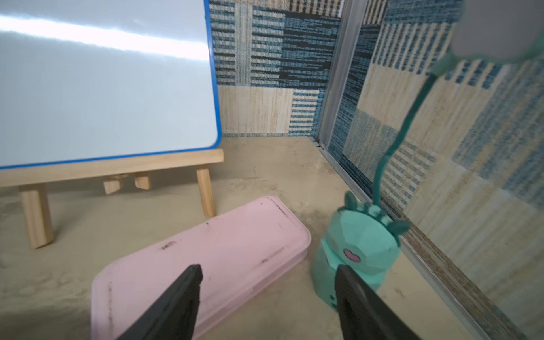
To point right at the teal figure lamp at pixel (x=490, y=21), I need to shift 0.102 metres to the right and 0.105 metres up.
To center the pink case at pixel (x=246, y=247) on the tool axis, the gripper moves 0.025 metres to the left and 0.071 metres down.
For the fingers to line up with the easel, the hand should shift 0.153 metres to the left.
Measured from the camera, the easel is 0.207 metres away.
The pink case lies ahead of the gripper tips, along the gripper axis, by 0.083 metres.
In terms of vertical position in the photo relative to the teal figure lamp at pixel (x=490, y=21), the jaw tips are further down.
